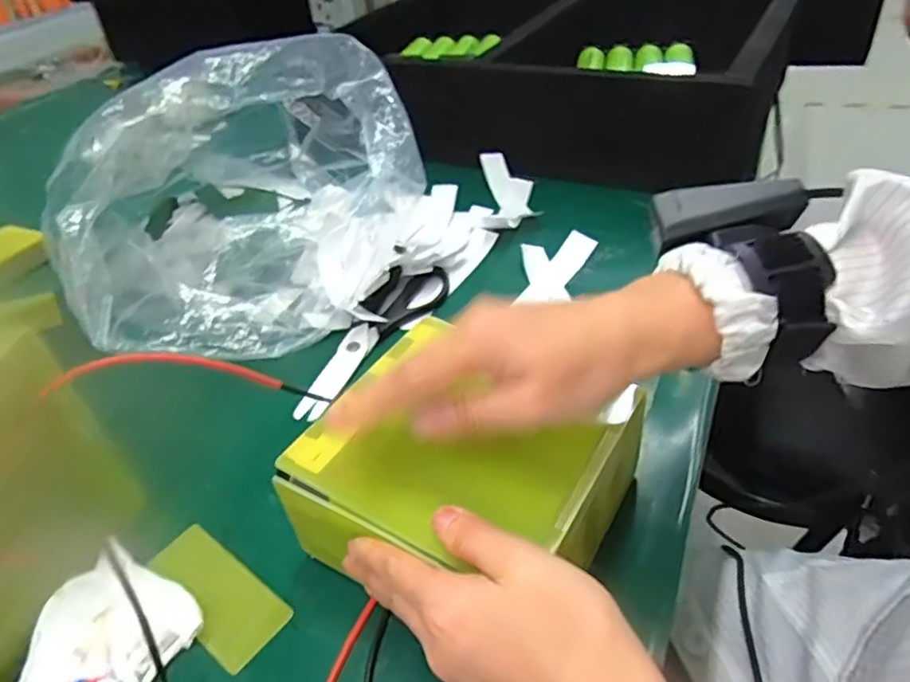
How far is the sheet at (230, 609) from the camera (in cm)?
35.0
